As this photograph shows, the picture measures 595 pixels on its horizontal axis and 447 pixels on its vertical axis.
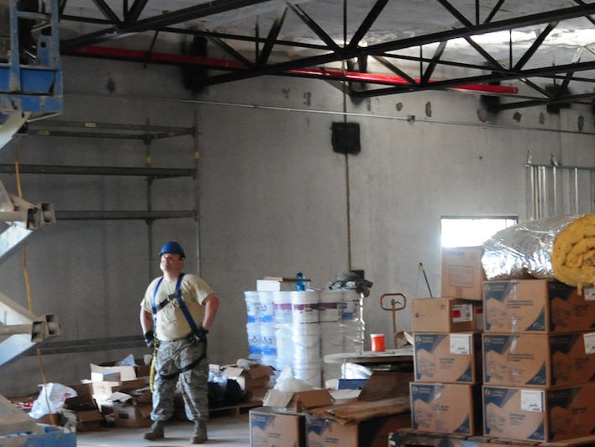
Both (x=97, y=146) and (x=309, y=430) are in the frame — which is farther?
(x=97, y=146)

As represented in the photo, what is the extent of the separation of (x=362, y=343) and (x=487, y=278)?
8.49 m

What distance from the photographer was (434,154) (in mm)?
20330

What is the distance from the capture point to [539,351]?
22.7 ft

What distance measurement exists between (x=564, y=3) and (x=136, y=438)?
27.4 ft

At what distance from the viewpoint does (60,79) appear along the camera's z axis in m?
7.61

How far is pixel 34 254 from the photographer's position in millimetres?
15056

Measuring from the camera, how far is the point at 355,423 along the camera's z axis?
7518mm

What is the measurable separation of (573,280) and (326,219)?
1126 cm

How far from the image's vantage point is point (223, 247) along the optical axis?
55.6 feet

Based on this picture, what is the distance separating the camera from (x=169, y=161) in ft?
53.8

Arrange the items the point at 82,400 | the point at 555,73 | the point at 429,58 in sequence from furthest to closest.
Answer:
the point at 429,58, the point at 555,73, the point at 82,400

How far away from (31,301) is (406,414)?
26.6ft

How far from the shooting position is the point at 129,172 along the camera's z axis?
15.4 m

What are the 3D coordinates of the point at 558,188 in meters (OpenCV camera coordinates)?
(5.35, -0.72, 22.79)

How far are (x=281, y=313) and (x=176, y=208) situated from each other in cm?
269

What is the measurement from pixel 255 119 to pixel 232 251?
2.09m

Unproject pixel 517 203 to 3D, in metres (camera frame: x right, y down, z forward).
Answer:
(4.31, -0.39, 21.86)

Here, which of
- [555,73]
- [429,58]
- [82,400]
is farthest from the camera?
[429,58]

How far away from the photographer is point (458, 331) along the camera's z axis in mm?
7435

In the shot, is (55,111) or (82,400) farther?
(82,400)

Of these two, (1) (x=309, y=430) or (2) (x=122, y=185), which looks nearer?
(1) (x=309, y=430)

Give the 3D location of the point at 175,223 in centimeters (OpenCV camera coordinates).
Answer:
(-176, 1, 1647)
